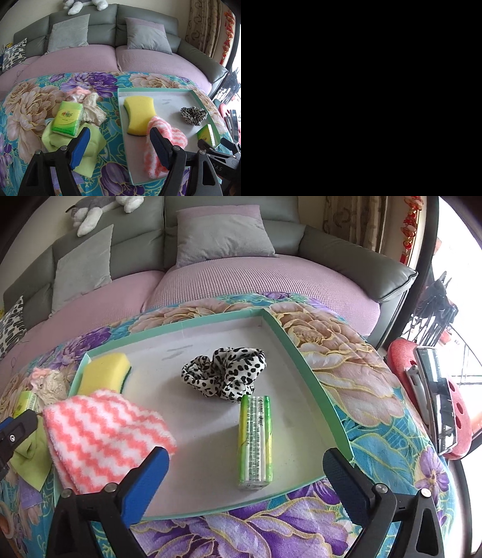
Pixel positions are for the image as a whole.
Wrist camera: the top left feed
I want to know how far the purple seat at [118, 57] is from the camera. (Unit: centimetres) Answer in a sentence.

From where the picture was taken, the purple seat at [118, 57] is about 62.0 cm away.

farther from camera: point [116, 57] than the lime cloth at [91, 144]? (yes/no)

yes

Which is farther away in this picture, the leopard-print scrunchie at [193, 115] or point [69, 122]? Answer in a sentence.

Ranking the leopard-print scrunchie at [193, 115] and point [69, 122] by depth, the farther comes out as the leopard-print scrunchie at [193, 115].

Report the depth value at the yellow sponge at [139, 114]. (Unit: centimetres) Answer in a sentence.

From the lens, the yellow sponge at [139, 114] is about 20.6 cm away.

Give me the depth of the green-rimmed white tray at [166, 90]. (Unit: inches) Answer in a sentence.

The z-distance from the camera to the green-rimmed white tray at [166, 90] is 11.5 in.

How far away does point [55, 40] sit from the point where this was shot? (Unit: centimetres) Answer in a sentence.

Seen from the camera, point [55, 40] lies at a depth of 58.8 cm.

